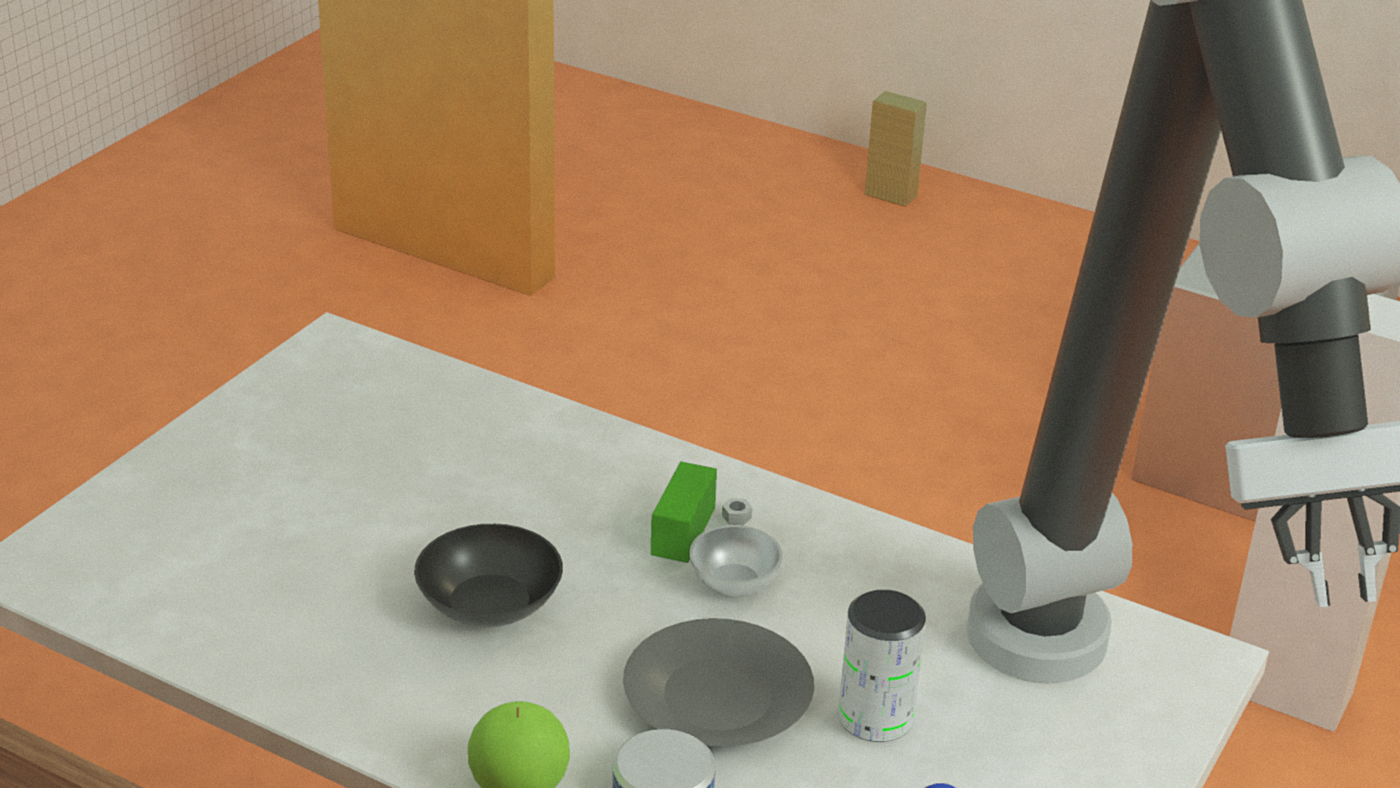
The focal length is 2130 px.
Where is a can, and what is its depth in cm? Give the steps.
Location: (881, 665)
Opposite edges: (874, 741), (889, 590)
Size in pixels = √((889 - 874)² + (741 - 590)²) = 152 px
Physical size ≈ 13.3 cm
Distance = focal length · physical size / size in pixels = 2130 · 13.3 / 152 = 186.4 cm
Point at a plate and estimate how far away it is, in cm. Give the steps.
Location: (719, 681)
Opposite edges: (623, 682), (813, 682)
Size in pixels = 813 - 623 = 190 px
Physical size ≈ 16.7 cm
Distance = focal length · physical size / size in pixels = 2130 · 16.7 / 190 = 187.2 cm
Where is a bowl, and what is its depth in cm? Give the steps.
Location: (735, 559)
Opposite edges: (691, 560), (781, 560)
Size in pixels = 781 - 691 = 90 px
Physical size ≈ 8.5 cm
Distance = focal length · physical size / size in pixels = 2130 · 8.5 / 90 = 201.2 cm
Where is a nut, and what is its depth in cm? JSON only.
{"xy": [737, 511], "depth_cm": 207.6}
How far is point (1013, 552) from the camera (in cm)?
184.6
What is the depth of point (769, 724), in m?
1.827
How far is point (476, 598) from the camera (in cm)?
196.7
